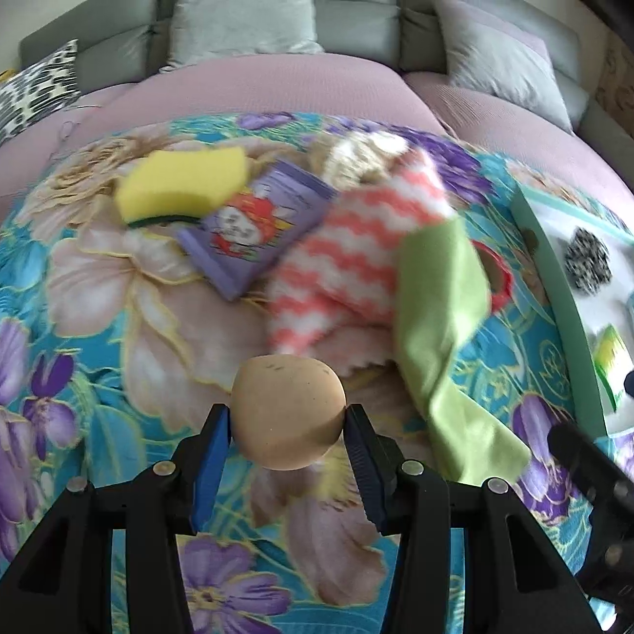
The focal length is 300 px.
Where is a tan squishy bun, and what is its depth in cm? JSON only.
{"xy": [287, 401], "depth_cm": 11.1}
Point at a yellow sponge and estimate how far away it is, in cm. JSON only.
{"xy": [170, 183], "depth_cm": 18.5}
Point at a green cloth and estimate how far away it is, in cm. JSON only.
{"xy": [444, 298], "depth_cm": 10.8}
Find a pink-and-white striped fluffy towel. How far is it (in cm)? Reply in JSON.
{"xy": [335, 283], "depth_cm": 13.2}
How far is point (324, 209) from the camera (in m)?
0.182
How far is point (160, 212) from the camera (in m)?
0.196
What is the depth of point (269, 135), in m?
0.263
